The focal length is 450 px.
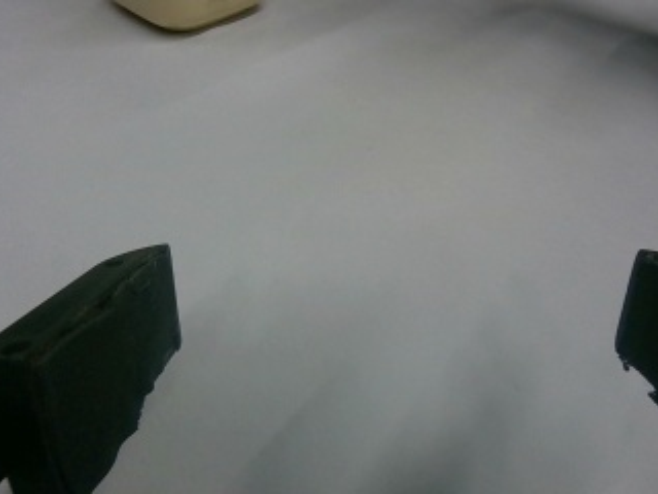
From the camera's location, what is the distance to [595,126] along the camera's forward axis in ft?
0.771

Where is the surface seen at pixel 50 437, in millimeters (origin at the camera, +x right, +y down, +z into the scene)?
(-34, 24, 57)

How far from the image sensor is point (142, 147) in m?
0.203

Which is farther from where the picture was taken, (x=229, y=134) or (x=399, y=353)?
(x=229, y=134)

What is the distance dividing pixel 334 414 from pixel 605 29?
0.343 m

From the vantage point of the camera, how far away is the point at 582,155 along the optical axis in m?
0.219

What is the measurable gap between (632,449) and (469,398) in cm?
5.1

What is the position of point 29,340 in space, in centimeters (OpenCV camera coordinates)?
(-3.8, 1.2, 5.9)

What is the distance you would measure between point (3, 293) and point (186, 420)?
0.079 meters

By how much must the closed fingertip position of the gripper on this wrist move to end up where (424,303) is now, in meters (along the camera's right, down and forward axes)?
(0.018, 0.013, 0.046)

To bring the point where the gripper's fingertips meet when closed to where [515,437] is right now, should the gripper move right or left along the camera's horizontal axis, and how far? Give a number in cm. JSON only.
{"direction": "right", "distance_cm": 4.0}

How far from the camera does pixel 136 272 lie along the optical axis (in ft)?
0.250

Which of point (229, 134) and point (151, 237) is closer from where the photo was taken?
point (151, 237)

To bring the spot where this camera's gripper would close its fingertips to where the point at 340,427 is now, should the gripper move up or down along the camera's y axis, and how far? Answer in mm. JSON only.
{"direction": "down", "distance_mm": 45}

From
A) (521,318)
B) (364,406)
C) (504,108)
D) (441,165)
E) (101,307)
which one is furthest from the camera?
(504,108)

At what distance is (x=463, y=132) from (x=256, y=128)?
10.4 cm

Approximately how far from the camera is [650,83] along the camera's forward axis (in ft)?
0.883

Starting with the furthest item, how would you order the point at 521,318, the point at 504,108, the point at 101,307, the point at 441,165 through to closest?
the point at 504,108 > the point at 441,165 > the point at 521,318 > the point at 101,307

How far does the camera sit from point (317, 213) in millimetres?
183

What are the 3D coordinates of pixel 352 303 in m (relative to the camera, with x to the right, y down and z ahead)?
(0.009, 0.020, 0.157)

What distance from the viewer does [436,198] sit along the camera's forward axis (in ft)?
0.633

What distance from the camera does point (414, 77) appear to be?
256 millimetres

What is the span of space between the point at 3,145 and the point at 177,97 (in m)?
0.077

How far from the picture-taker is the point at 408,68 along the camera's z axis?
0.261m

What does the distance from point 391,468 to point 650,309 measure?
3.17 inches

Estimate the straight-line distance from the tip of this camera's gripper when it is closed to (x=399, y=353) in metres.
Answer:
0.044

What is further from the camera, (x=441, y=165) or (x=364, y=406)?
(x=441, y=165)
